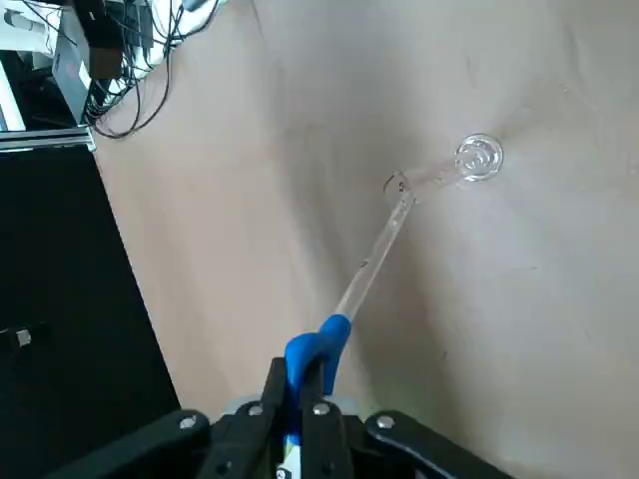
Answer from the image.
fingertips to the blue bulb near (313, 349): 0.6 in
